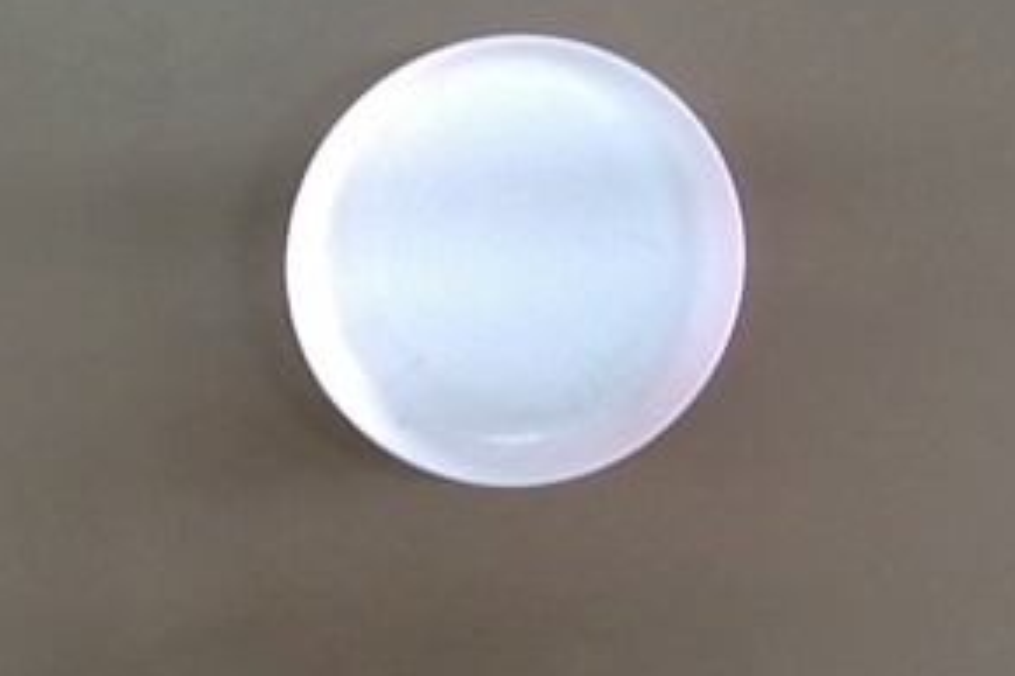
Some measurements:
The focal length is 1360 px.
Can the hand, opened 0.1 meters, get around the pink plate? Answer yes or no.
No.
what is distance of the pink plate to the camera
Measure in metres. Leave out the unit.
0.561
